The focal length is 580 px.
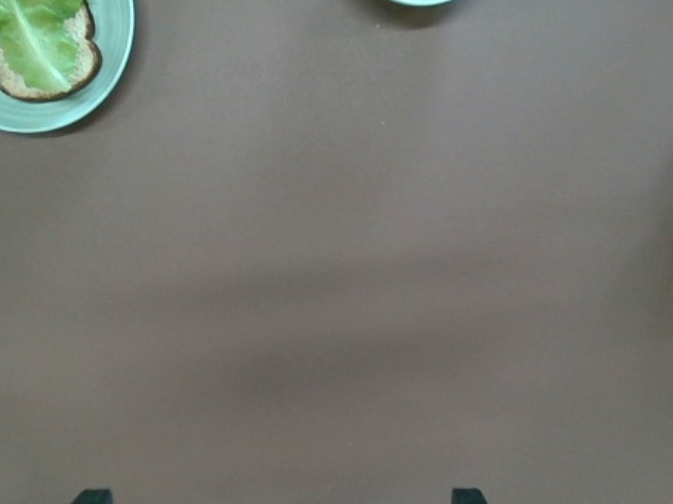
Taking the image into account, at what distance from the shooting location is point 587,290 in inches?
22.15

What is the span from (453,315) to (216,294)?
231 mm

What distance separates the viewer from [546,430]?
58.7 centimetres

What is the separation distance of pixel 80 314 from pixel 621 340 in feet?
1.76

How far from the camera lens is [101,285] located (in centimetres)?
54.3

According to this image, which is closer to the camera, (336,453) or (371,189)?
(371,189)

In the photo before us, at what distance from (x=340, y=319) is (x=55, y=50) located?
13.51 inches

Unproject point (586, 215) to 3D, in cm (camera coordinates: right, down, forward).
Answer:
(23.6, -3.4, 55.0)

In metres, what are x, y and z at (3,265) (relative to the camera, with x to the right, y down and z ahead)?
(-0.318, 0.013, 0.536)

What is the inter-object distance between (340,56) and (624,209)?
0.989ft

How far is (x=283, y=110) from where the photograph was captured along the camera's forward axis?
1.713 feet

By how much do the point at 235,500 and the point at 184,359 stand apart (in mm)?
164

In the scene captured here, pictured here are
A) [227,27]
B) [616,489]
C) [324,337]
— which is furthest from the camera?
[616,489]

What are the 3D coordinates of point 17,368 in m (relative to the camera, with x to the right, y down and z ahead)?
(-0.319, 0.117, 0.554)

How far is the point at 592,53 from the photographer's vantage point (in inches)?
20.70

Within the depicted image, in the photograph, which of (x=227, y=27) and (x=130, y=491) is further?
(x=130, y=491)

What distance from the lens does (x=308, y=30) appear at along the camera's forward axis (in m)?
0.51

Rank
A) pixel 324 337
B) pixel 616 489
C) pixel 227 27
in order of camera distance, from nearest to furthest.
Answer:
pixel 227 27 → pixel 324 337 → pixel 616 489

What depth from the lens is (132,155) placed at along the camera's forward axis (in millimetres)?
524

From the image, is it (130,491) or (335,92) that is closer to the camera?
(335,92)

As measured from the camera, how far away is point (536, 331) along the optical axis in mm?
568

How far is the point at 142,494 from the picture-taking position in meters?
0.58

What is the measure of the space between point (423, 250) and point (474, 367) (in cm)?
13.1
